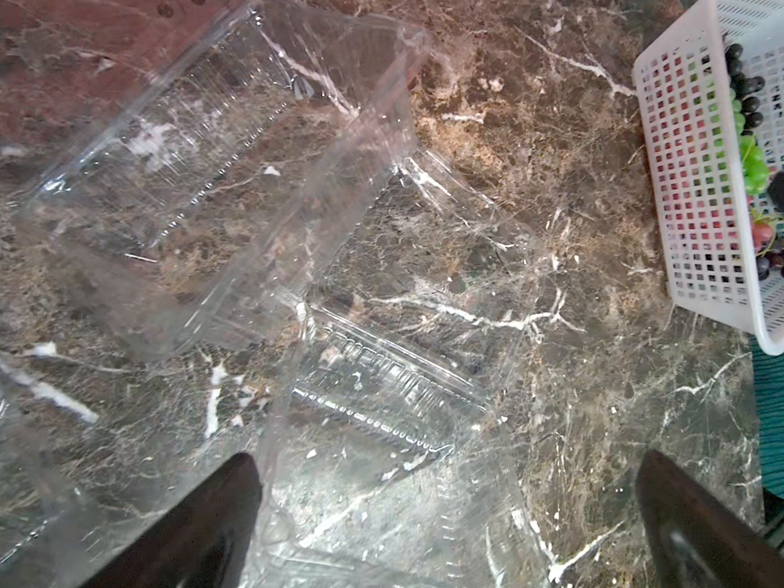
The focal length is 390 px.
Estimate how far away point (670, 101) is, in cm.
40.5
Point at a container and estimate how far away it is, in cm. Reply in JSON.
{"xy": [190, 223], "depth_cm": 22.7}
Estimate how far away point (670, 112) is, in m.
0.40
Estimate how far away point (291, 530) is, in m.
0.25
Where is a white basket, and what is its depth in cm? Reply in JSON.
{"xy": [754, 10], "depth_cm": 43.8}
